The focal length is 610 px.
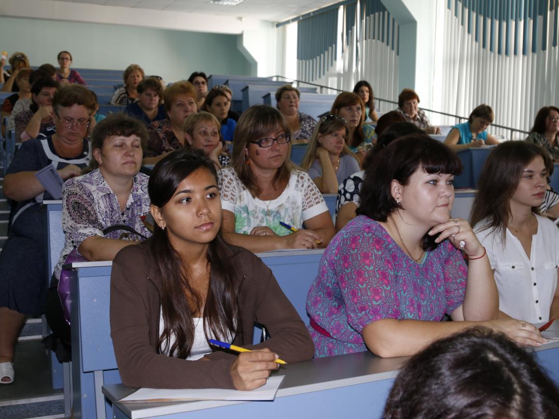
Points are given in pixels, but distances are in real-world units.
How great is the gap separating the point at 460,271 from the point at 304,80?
12.0 m

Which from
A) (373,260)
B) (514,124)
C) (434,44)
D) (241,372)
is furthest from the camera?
(434,44)

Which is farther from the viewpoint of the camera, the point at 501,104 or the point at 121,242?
the point at 501,104

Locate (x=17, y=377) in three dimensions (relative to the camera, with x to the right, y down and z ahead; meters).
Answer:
(-1.20, 0.77, 2.79)

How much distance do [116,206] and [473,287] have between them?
1381 millimetres

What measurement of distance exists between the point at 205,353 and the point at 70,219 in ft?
2.96

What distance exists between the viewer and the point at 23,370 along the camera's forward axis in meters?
2.89

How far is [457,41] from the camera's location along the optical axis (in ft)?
29.5

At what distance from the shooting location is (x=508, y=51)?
790cm

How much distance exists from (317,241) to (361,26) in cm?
960

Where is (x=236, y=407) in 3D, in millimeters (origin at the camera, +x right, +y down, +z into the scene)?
(-81, 372, 1135)

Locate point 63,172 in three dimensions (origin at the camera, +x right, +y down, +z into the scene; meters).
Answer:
(-0.95, -0.16, 2.67)

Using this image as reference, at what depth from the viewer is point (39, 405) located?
8.42ft

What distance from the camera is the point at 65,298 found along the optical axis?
1968mm

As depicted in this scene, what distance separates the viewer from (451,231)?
1.59 meters

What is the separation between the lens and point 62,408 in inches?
104

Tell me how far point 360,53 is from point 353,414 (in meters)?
10.8

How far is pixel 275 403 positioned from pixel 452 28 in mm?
8873

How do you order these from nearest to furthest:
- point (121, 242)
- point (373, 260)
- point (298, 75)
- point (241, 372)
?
point (241, 372) → point (373, 260) → point (121, 242) → point (298, 75)

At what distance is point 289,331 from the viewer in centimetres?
157

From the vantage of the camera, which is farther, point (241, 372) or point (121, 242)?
point (121, 242)

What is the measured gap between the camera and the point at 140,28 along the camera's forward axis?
14833 mm

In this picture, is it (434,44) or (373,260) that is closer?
(373,260)
